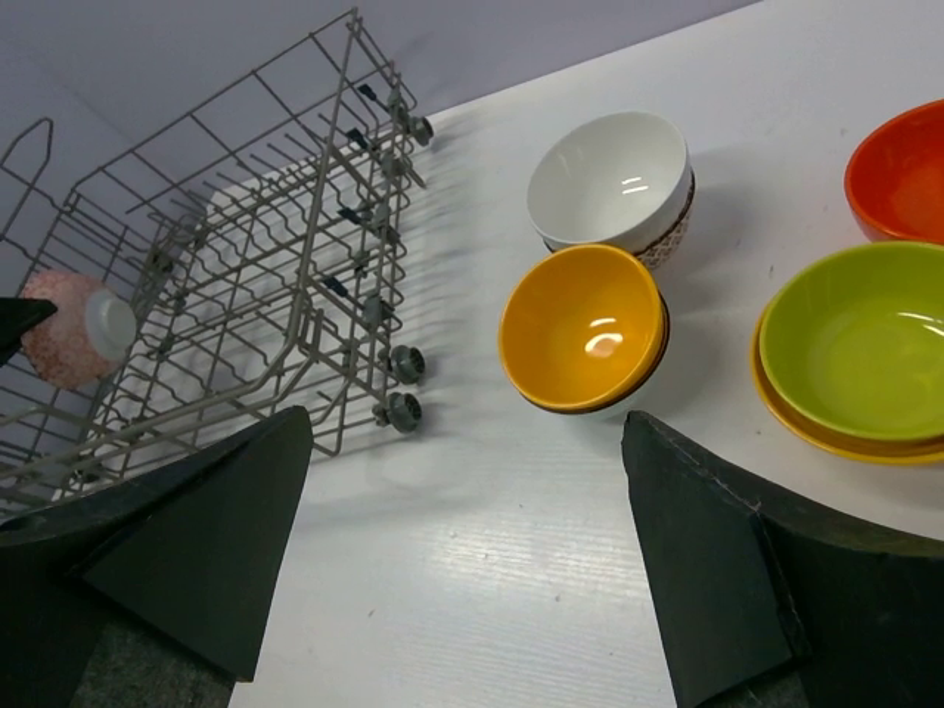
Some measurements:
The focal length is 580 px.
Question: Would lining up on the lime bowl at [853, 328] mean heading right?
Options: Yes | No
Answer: Yes

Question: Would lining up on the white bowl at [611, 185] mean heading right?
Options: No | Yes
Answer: Yes

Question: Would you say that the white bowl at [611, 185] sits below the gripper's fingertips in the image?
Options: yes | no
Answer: no

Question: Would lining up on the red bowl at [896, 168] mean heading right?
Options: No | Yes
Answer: Yes

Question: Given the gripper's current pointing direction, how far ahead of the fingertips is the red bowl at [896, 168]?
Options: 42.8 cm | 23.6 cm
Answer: 23.6 cm

